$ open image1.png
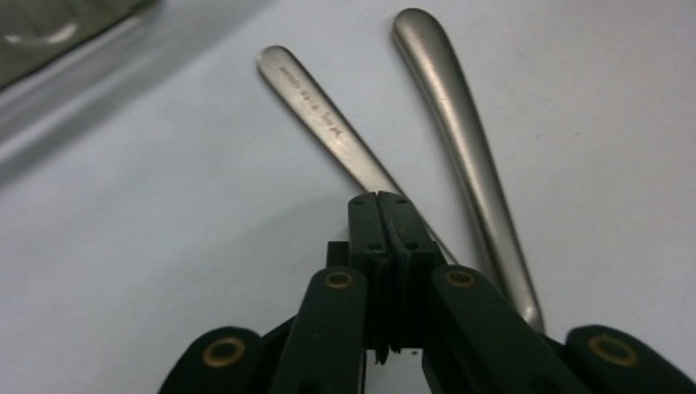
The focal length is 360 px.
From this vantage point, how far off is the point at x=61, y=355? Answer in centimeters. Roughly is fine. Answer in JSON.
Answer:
{"estimate_cm": 10}
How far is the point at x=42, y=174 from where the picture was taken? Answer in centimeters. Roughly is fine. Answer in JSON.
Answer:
{"estimate_cm": 10}
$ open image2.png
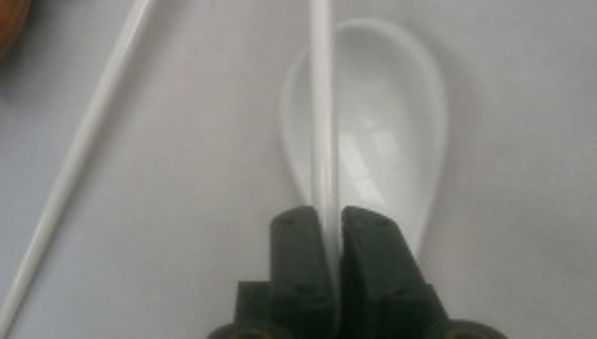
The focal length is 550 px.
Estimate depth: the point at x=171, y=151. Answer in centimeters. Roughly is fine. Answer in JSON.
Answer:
{"estimate_cm": 17}
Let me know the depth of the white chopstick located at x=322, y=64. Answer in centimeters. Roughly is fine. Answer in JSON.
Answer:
{"estimate_cm": 14}
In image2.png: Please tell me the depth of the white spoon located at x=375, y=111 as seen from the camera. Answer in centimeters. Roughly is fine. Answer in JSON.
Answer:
{"estimate_cm": 15}
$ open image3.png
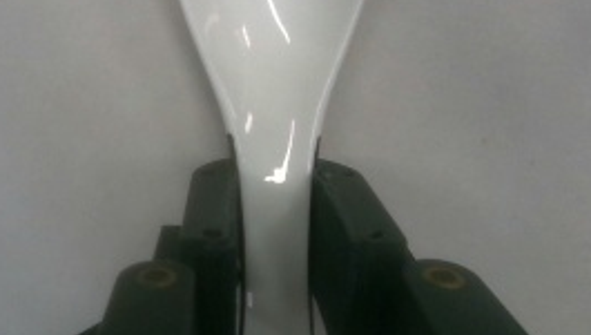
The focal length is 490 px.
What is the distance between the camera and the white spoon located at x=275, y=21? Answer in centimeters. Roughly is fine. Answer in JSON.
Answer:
{"estimate_cm": 9}
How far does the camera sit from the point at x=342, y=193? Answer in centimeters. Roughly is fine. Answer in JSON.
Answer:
{"estimate_cm": 8}
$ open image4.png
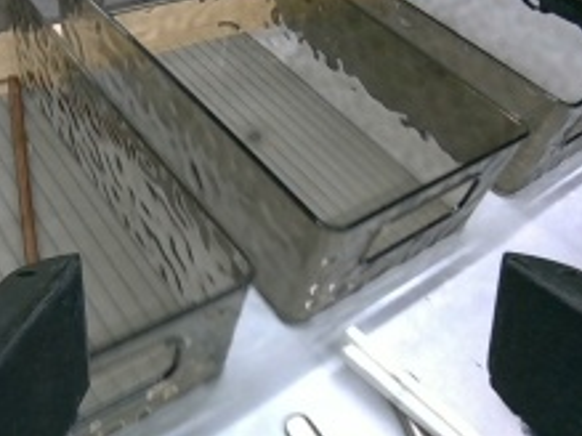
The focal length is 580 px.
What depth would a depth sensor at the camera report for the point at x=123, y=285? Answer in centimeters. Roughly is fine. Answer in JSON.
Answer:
{"estimate_cm": 28}
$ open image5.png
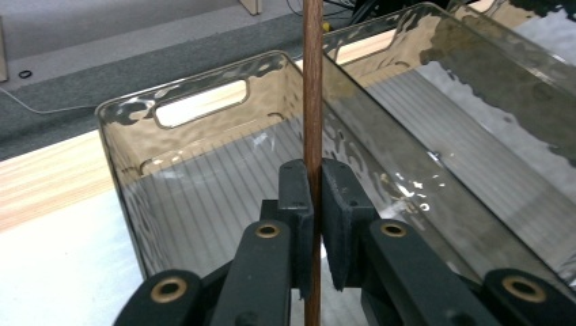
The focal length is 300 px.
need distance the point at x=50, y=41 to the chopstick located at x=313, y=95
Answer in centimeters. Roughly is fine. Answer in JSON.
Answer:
{"estimate_cm": 183}
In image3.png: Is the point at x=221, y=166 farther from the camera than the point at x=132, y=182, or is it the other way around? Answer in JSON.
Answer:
{"estimate": "point at x=132, y=182"}
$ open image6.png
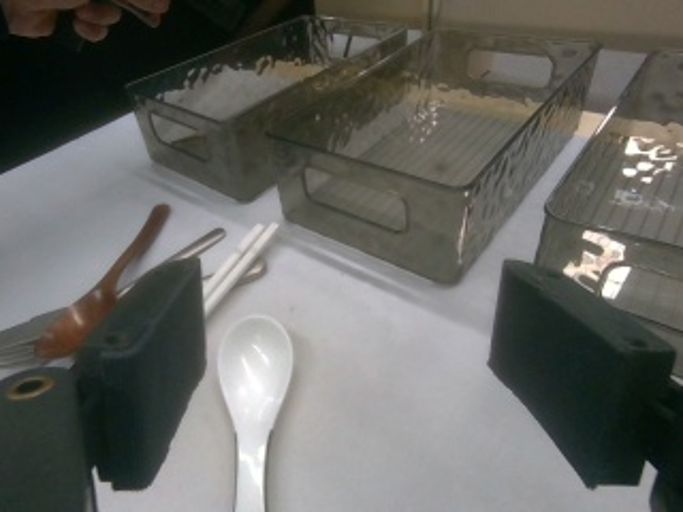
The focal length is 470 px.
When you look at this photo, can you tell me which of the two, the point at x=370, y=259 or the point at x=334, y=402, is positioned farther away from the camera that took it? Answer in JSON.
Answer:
{"estimate": "point at x=370, y=259"}
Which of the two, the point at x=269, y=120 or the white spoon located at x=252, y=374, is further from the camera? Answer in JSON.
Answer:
{"estimate": "point at x=269, y=120"}
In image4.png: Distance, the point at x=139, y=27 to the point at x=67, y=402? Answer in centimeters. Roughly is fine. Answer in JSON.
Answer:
{"estimate_cm": 38}
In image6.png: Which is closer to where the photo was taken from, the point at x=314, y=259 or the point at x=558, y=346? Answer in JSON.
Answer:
{"estimate": "point at x=558, y=346"}
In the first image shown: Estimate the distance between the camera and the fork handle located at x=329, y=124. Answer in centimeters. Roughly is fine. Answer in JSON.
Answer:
{"estimate_cm": 12}
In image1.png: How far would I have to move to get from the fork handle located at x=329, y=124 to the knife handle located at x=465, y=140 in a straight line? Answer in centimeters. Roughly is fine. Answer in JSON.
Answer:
{"estimate_cm": 5}
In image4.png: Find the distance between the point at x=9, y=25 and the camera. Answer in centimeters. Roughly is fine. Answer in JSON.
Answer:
{"estimate_cm": 34}
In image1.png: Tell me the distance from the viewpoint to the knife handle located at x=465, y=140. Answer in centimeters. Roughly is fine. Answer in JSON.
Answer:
{"estimate_cm": 12}
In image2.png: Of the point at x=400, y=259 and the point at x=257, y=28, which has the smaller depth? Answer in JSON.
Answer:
{"estimate": "point at x=400, y=259"}
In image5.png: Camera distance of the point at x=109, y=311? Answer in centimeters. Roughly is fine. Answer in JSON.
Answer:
{"estimate_cm": 20}
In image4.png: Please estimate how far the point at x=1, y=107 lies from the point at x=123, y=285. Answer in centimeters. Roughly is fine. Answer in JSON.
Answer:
{"estimate_cm": 16}
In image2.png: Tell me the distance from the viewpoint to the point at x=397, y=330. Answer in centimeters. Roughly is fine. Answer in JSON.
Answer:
{"estimate_cm": 7}
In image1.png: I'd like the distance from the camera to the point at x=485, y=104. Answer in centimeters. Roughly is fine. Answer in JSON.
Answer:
{"estimate_cm": 13}
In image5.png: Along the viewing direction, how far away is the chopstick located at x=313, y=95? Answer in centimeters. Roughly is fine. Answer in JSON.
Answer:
{"estimate_cm": 9}
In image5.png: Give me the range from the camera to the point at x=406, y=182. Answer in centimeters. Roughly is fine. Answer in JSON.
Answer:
{"estimate_cm": 23}
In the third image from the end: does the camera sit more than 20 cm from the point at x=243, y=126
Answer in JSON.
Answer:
{"estimate": true}
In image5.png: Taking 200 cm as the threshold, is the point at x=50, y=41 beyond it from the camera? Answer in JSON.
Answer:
{"estimate": false}
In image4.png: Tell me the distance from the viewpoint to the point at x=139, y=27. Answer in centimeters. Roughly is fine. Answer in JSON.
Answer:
{"estimate_cm": 42}
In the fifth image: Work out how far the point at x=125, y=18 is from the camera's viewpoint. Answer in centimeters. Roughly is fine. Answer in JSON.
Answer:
{"estimate_cm": 153}
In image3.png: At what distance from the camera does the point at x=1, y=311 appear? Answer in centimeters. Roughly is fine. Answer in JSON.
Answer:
{"estimate_cm": 10}
